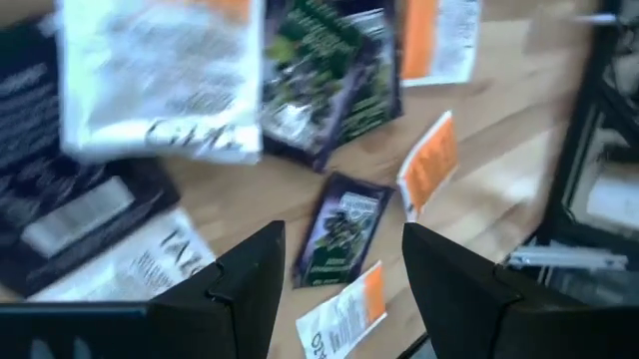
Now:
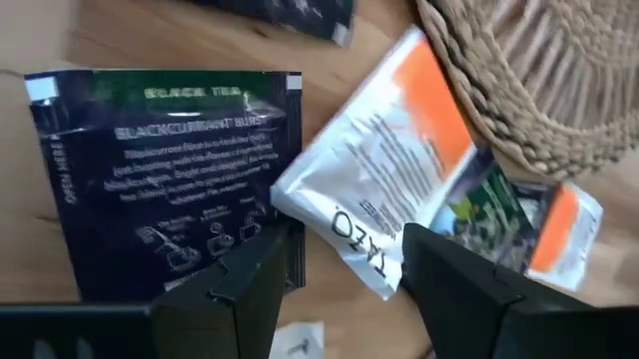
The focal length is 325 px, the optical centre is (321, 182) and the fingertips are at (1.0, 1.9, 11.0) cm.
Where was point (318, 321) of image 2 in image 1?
[177, 208]
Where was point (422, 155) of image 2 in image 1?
[196, 17]
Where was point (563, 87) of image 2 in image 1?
out of view
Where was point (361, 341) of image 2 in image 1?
[244, 207]
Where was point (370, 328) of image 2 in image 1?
[248, 195]
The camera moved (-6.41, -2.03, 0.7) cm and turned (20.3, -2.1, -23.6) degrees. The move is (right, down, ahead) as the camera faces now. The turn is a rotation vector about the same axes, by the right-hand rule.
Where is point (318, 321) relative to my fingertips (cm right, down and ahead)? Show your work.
Match in image 1: (177, 208)
Lens distortion: small
Corrected for the turn = (177, 208) rotated by (-20.3, 2.1, 23.6) degrees = (160, 264)
Shift in x = 160 − 318 = -158 px
Pixels from centre = 160 − 321 = -161 px
Depth = (focal length × move right − pixels from centre × move ahead) / shift = (325 × (-6.41) − (-161) × 0.7) / (-158) = (-2083.25 − (-112.7)) / (-158) = -1970.55 / (-158) = 12.5 cm
Right of the camera = (x − centre x) × depth / focal length = (318 − 321) × 12.5 / 325 = -0.1 cm
Down from the camera = (y − centre y) × depth / focal length = (321 − 182) × 12.5 / 325 = 5.3 cm
Offset = (right, down, depth) − fingertips = (-0.1, 5.3, 12.5) − (1.0, 1.9, 11.0) = (-1.1, 3.4, 1.5) cm
Is that point where the fingertips would close? no
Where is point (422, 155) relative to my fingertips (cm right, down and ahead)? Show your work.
Match in image 1: (196, 17)
Lens distortion: small
Corrected for the turn = (196, 17) rotated by (-20.3, 2.1, 23.6) degrees = (268, 114)
Shift in x = 268 − 422 = -154 px
Pixels from centre = 268 − 321 = -53 px
Depth = (focal length × move right − pixels from centre × move ahead) / shift = (325 × (-6.41) − (-53) × 0.7) / (-154) = (-2083.25 − (-37.1)) / (-154) = -2046.15 / (-154) = 13.3 cm
Right of the camera = (x − centre x) × depth / focal length = (422 − 321) × 13.3 / 325 = 4.1 cm
Down from the camera = (y − centre y) × depth / focal length = (155 − 182) × 13.3 / 325 = -1.1 cm
Offset = (right, down, depth) − fingertips = (4.1, -1.1, 13.3) − (1.0, 1.9, 11.0) = (3.1, -3.0, 2.3) cm
Is that point where the fingertips would close? no
